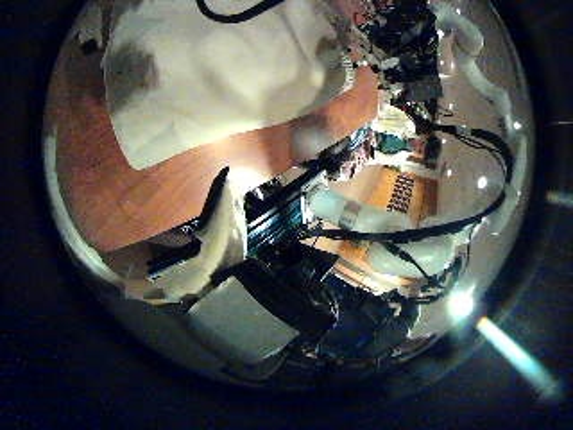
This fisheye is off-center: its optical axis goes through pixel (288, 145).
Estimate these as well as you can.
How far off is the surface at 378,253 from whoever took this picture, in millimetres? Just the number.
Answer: 208
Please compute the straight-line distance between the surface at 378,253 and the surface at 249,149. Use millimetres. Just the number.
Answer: 347
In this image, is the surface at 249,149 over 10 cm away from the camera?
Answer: yes
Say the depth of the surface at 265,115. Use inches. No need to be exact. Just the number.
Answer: 7
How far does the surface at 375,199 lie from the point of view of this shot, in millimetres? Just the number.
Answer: 4149
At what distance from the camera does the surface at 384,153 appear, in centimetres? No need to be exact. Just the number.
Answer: 101
